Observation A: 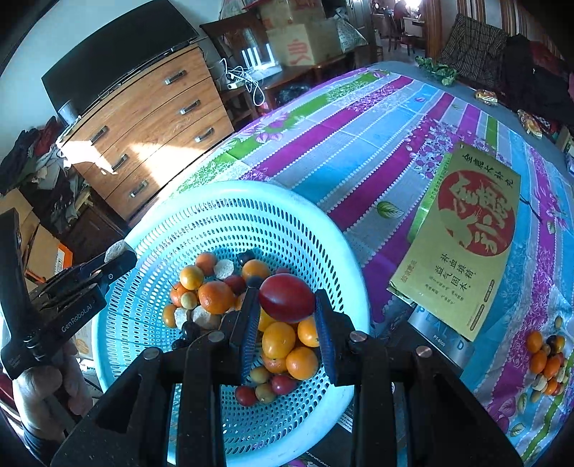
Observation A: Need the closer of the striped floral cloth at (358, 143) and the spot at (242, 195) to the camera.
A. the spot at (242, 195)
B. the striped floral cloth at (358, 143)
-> A. the spot at (242, 195)
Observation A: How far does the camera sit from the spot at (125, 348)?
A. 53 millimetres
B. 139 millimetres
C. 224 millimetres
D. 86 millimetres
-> C. 224 millimetres
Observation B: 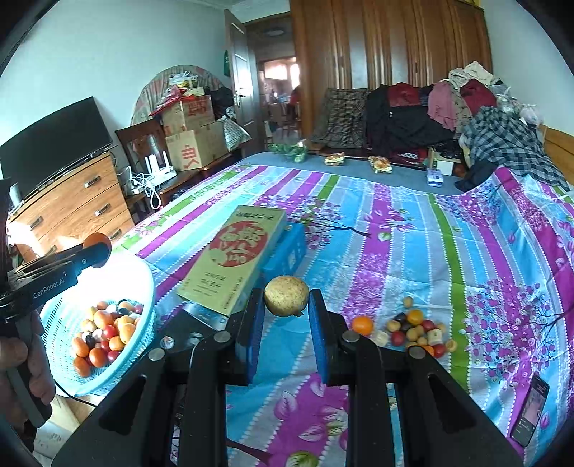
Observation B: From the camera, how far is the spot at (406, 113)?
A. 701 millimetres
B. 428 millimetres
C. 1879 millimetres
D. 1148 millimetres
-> D. 1148 millimetres
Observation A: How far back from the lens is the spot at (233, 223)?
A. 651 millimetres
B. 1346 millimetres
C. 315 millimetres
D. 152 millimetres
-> C. 315 millimetres
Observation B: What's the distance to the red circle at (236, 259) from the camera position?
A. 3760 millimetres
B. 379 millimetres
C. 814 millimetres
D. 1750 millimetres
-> B. 379 millimetres
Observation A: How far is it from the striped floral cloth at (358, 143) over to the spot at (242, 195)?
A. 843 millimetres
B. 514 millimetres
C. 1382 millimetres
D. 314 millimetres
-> D. 314 millimetres
